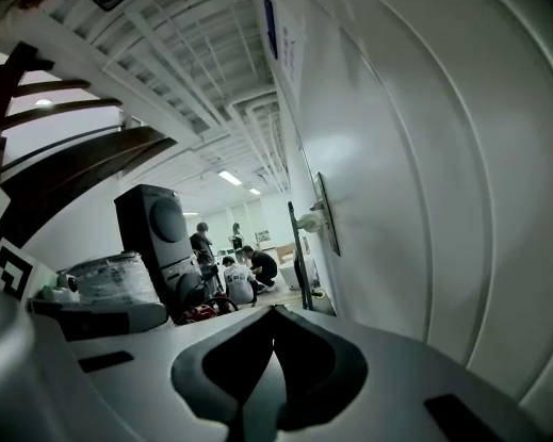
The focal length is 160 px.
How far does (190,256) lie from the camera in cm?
171.0

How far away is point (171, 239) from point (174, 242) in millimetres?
78

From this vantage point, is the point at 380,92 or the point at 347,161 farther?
the point at 347,161

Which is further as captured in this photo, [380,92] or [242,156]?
[242,156]

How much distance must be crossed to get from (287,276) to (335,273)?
6.534 feet

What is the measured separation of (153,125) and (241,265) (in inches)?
85.81

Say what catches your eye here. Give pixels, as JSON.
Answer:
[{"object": "lock plate", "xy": [321, 213]}]

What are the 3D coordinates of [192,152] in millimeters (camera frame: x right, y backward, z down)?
(-1284, -2215, -1054)

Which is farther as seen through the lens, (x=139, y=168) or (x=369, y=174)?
(x=139, y=168)

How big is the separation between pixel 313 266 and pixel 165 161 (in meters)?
2.970

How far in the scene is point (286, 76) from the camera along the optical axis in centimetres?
55.5

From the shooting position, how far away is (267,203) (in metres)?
6.023

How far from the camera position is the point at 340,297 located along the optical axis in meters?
0.853

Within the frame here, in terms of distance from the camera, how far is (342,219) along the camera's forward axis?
0.473 metres

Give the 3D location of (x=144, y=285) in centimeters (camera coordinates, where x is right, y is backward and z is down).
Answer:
(-90.5, -87.2, 43.9)

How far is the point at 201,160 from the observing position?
9.397ft

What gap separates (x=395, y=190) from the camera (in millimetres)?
195

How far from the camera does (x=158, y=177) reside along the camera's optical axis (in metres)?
2.686
